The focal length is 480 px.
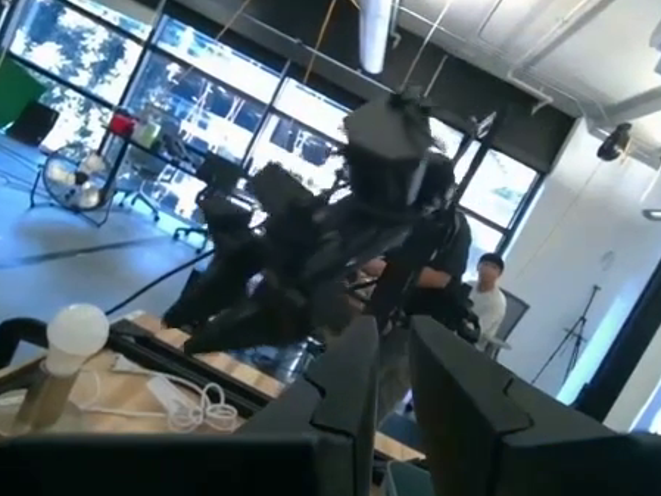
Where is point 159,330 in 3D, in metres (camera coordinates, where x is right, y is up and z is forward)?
(-0.309, -0.150, 0.876)

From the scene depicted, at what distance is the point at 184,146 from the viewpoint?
15.384 ft

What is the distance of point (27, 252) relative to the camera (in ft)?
10.50

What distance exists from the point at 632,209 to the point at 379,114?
4.91 meters

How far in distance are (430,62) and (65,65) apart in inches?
140.57

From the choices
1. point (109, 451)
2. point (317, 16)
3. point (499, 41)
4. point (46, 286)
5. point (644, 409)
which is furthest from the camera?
point (317, 16)

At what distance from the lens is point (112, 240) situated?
13.855 ft

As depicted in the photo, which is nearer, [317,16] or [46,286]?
[46,286]

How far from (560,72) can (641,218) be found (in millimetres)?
1584

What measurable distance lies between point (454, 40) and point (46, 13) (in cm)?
393.5

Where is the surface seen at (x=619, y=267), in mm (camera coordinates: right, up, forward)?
(2743, -181, 4378)

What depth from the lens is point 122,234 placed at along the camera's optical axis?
4469 mm

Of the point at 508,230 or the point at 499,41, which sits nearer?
the point at 499,41

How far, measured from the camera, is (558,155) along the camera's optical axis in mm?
4527

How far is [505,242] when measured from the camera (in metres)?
4.69

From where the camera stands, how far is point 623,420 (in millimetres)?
3710

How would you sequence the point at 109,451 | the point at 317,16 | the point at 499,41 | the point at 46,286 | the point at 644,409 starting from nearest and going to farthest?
the point at 109,451, the point at 46,286, the point at 644,409, the point at 499,41, the point at 317,16

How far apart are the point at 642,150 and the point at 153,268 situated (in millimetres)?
4495

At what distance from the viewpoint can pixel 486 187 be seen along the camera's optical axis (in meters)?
4.71

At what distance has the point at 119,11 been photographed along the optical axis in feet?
15.59

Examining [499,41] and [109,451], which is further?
[499,41]

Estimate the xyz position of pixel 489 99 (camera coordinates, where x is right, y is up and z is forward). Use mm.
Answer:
(1576, 1470, 4663)

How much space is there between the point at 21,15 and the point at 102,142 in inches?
61.14
